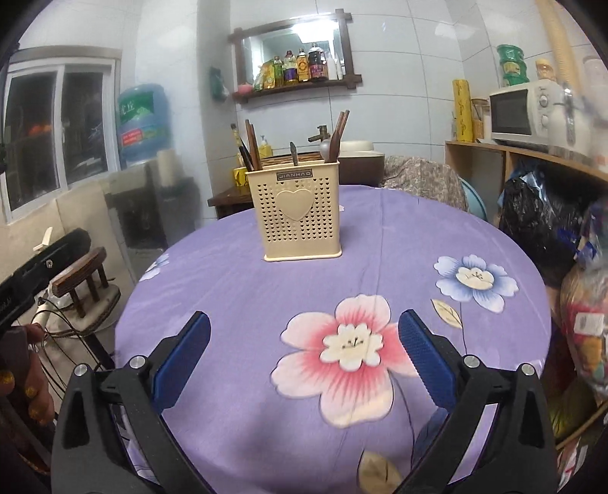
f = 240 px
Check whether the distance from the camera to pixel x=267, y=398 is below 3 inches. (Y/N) N
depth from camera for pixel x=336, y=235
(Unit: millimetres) About 377 millimetres
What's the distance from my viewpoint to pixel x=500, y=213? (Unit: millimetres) About 636 millimetres
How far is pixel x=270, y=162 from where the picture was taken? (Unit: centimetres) About 97.3 centimetres
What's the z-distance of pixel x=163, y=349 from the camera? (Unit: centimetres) About 7.2 centimetres
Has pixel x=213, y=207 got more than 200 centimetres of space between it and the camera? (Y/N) N
